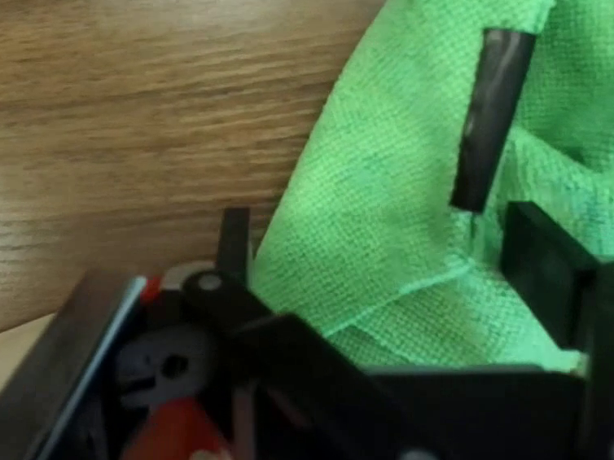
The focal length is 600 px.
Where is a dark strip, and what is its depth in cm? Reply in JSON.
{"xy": [493, 120], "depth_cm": 17.1}
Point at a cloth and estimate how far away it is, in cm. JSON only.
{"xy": [405, 89], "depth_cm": 18.1}
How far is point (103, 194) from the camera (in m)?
0.236
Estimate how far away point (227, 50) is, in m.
0.220
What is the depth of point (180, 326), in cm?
10.7
